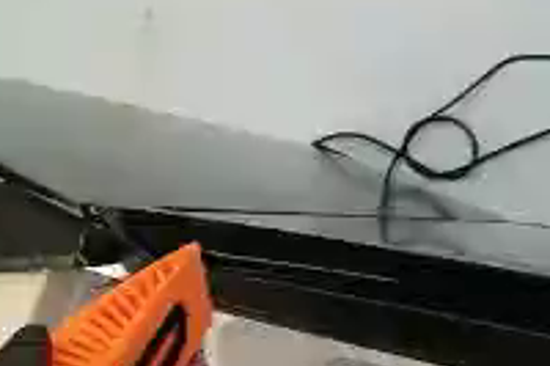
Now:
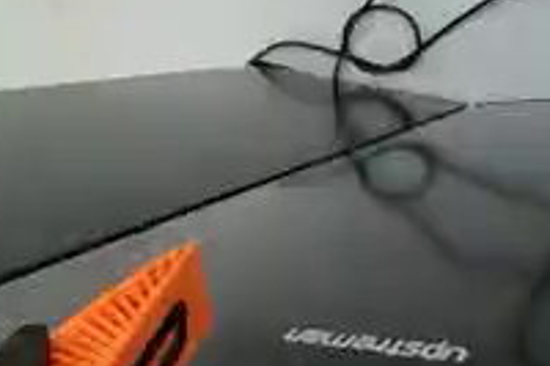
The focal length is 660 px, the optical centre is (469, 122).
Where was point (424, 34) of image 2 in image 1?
[481, 151]
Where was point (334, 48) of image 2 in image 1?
[394, 146]
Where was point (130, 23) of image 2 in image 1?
[208, 88]
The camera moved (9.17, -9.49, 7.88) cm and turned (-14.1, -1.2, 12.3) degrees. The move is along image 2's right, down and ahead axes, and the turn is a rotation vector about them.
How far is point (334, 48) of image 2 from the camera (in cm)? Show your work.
Match in image 1: (394, 146)
Lens distortion: small
With the camera's turn undone = (394, 146) rotated by (14.1, 1.2, -12.3) degrees = (396, -3)
Disparity in x = 396 - 334 = 62 px
Pixels from centre = 396 - 469 = -73 px
Depth = (focal length * move right - pixels from centre * move ahead) / disparity = (660 * 9.17 - (-73) * 7.88) / 62 = (6052.2 - (-575.24)) / 62 = 6627.44 / 62 = 106.9 cm
